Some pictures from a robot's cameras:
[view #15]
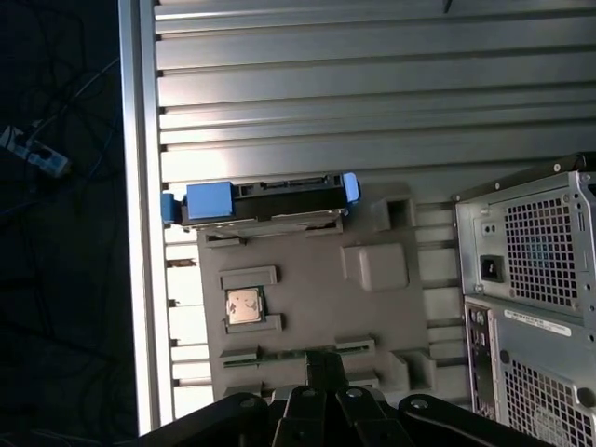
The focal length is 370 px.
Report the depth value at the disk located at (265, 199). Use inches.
Approx. 8.7 inches
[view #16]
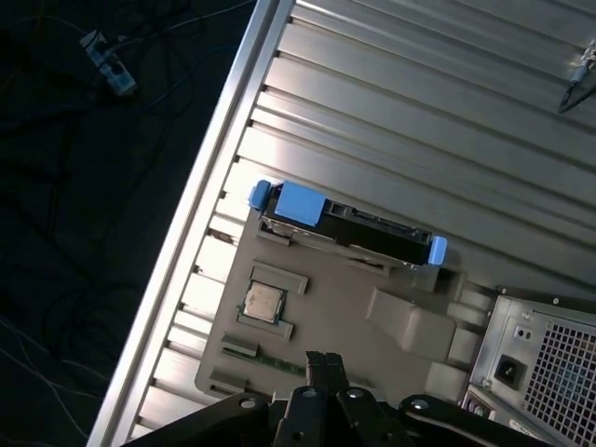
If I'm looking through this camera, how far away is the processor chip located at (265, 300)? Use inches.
Approx. 13.9 inches
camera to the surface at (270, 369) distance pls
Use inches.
Approx. 14.1 inches
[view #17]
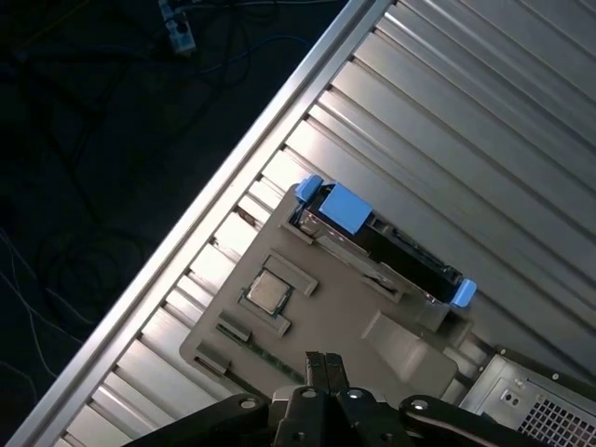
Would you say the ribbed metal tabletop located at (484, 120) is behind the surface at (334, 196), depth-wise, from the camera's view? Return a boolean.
True
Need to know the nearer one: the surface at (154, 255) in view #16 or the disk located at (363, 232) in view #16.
The disk located at (363, 232) in view #16
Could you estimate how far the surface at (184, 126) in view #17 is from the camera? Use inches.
Approx. 46.3 inches
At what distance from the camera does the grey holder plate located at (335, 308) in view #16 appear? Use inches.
Approx. 14.3 inches
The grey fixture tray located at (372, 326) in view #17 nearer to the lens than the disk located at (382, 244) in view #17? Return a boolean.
False
